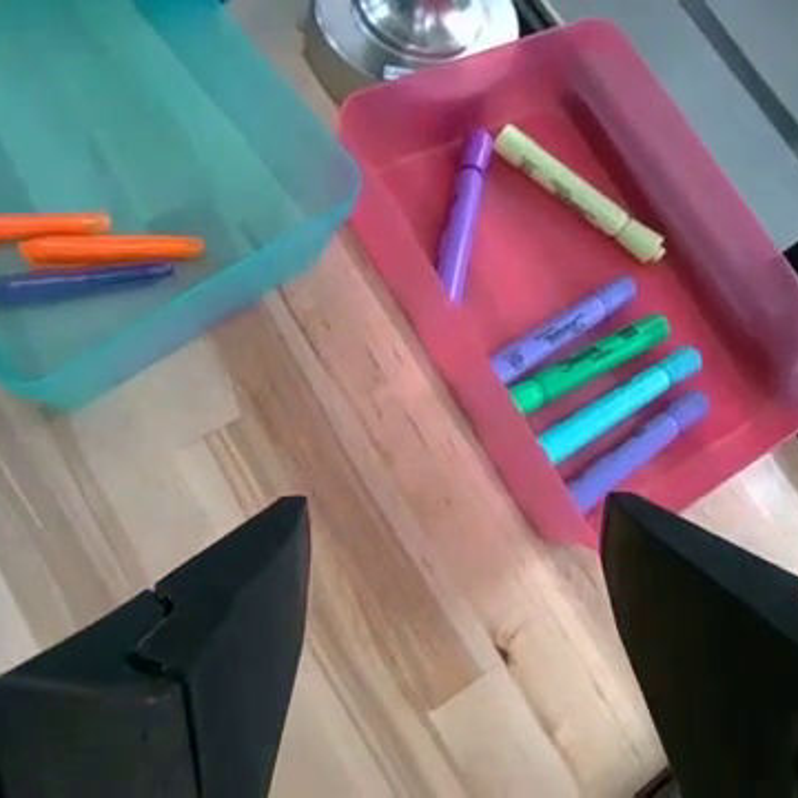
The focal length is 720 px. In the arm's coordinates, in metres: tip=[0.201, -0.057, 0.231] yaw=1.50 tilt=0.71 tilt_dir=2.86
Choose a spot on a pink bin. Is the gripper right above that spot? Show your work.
Pink bin: at (606, 333)
Where the gripper would land: (325, 607)
Offset right in the image ≈ 0.155 m
Offset up in the image ≈ 0.152 m
Image right, in the arm's axes = (cos(yaw), sin(yaw)) = (cos(1.50), sin(1.50)) = (0.071, 0.997)
Image up, in the arm's axes = (-sin(yaw), cos(yaw)) = (-0.997, 0.071)
Move = offset right × image right + offset up × image up = 0.155 × (0.071, 0.997) + 0.152 × (-0.997, 0.071) = (-0.141, 0.165) m
Goal = tip + move = (0.201, -0.057) + (-0.141, 0.165) = (0.060, 0.108) m
Length of the move = √((-0.141)² + 0.165²) = 0.217 m
Lined up (within 0.02 m)? 0.217 ≥ 0.02, so no
